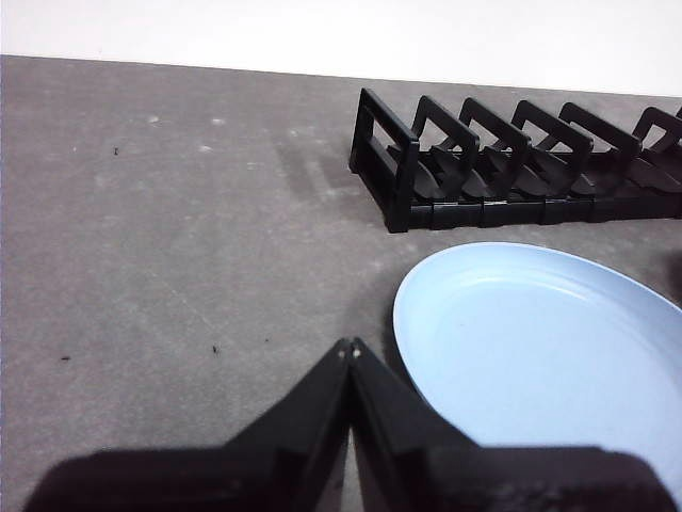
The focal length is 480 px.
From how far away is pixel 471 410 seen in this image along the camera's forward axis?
0.25m

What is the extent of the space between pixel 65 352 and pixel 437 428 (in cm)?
22.9

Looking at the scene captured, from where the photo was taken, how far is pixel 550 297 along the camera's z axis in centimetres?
33.9

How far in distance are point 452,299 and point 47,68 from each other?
0.55m

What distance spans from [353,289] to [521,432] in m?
0.13

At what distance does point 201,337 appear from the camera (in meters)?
0.27

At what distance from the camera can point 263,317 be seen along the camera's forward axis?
28.8 centimetres

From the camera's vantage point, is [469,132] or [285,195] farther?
[285,195]

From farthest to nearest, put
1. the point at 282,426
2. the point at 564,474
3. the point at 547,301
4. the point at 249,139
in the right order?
the point at 249,139
the point at 547,301
the point at 282,426
the point at 564,474

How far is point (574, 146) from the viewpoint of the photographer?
16.46 inches

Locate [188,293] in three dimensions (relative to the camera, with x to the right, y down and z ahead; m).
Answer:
(-0.098, 0.023, 0.295)

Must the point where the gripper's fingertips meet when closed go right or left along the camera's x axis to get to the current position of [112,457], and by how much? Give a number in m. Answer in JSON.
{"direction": "left", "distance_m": 0.027}

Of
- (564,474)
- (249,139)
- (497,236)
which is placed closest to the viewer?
(564,474)

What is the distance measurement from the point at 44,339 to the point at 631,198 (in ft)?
1.57

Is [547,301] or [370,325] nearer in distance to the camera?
[370,325]

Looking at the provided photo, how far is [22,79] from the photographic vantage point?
532 millimetres

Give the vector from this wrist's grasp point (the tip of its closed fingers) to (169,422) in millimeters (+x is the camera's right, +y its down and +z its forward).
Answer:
(-82, 50, 91)

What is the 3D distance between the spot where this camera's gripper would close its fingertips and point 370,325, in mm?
167

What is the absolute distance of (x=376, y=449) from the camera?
0.09m

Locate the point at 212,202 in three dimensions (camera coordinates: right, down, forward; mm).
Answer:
(-109, -43, 385)

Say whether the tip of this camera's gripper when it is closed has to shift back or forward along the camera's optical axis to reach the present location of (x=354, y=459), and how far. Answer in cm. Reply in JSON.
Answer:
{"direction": "forward", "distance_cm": 8.7}

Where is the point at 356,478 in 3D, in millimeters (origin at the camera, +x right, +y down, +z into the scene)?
(3, 98, 215)

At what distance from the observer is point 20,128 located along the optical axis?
440 millimetres

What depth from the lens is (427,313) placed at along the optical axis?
0.30 metres

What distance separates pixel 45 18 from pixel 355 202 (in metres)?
0.47

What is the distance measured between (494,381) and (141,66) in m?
0.59

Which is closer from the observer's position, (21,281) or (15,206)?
(21,281)
